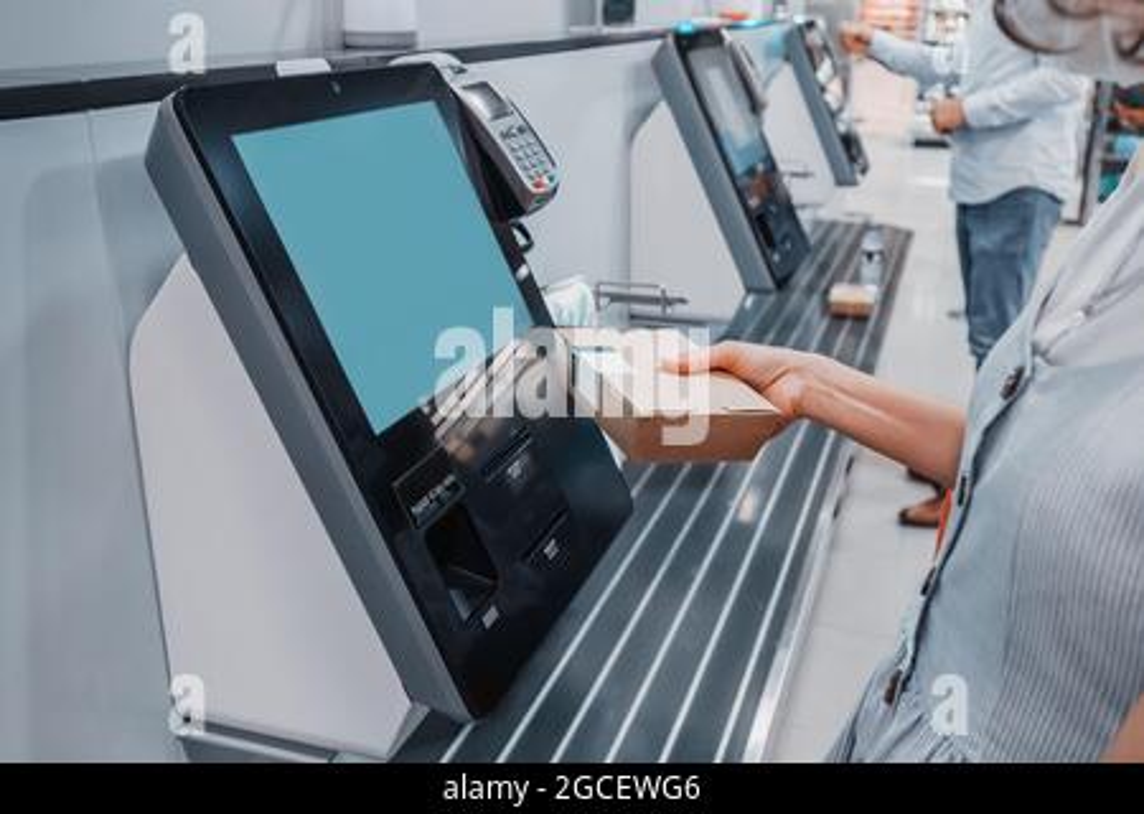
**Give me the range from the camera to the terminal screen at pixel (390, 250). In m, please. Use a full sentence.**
The depth of the terminal screen at pixel (390, 250) is 1.572 m.

